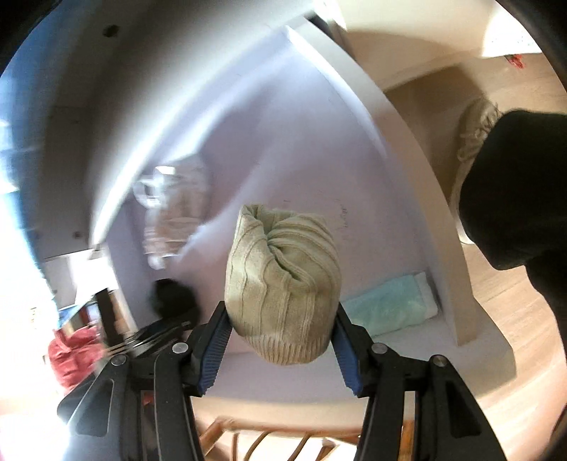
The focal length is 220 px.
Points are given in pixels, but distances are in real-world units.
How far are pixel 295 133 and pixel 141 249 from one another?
0.329m

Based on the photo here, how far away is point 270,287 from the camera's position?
9.1cm

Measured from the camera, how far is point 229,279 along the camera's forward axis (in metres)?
0.102

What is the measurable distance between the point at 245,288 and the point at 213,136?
0.260 m

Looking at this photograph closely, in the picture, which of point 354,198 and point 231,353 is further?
point 231,353

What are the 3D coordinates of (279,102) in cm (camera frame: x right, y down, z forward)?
(-0.1, -17.3, 22.3)

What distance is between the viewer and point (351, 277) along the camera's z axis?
215 millimetres

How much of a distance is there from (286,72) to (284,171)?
5.44 inches

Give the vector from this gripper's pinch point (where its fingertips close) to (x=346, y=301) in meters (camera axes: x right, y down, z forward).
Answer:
(0.068, 0.022, 0.087)

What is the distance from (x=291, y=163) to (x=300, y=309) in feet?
0.597

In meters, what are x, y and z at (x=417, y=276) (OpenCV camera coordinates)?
(0.133, 0.030, 0.180)

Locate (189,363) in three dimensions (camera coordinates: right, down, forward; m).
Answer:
(-0.036, 0.048, 0.073)

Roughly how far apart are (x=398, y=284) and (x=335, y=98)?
0.206 meters

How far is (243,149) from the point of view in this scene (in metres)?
0.253

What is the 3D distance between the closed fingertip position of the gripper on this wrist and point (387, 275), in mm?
126

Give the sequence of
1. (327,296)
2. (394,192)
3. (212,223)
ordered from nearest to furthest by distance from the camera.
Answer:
(327,296), (394,192), (212,223)

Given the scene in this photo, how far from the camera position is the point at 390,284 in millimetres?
191

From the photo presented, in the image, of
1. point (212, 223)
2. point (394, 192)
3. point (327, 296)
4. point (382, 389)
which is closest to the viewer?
point (382, 389)

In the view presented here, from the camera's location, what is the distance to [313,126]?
21.0 cm

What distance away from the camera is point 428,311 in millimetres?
166

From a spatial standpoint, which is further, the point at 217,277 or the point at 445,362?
the point at 217,277

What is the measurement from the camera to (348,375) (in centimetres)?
7.7

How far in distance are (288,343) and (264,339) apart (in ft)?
0.038

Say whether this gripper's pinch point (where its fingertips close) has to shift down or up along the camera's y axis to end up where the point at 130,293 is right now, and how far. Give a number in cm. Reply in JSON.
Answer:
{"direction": "down", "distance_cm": 4.5}

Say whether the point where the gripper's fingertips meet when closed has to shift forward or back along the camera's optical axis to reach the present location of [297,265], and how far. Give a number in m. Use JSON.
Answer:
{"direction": "back", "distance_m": 0.036}

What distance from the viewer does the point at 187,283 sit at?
1.087 ft

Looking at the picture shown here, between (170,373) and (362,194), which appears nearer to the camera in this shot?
(170,373)
